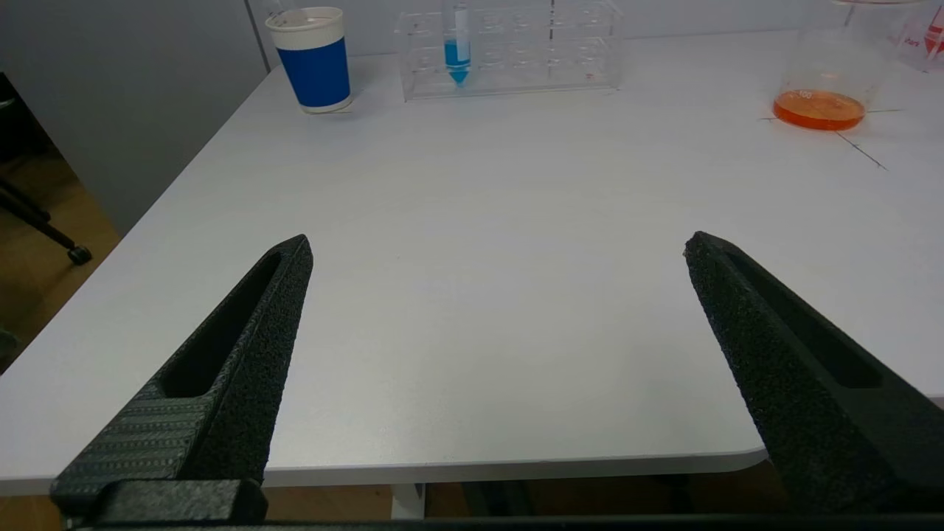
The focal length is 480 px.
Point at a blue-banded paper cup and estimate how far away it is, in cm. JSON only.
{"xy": [306, 30], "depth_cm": 45.9}
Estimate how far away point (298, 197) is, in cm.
39.3
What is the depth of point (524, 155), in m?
0.416
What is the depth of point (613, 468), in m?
0.214
